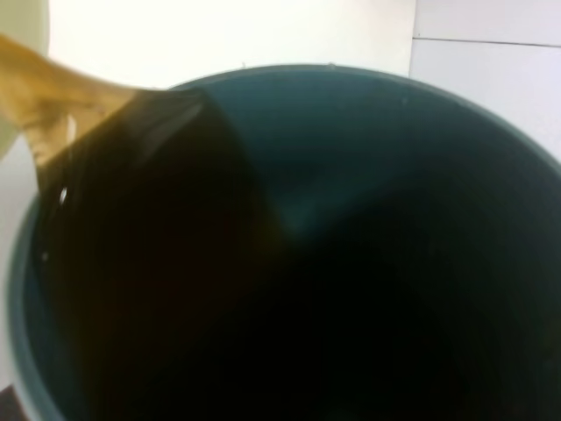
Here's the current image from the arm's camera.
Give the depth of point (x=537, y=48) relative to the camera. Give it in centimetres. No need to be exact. around 99 cm
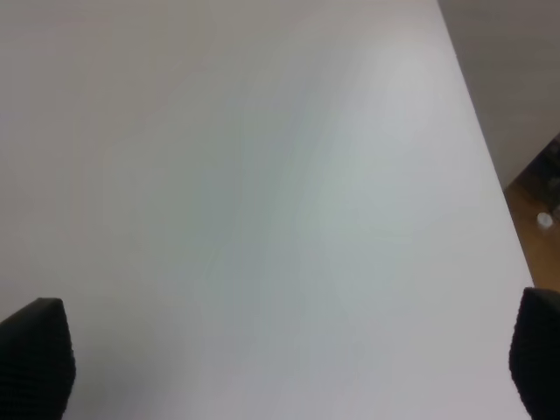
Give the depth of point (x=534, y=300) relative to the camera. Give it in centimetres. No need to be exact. around 11 cm
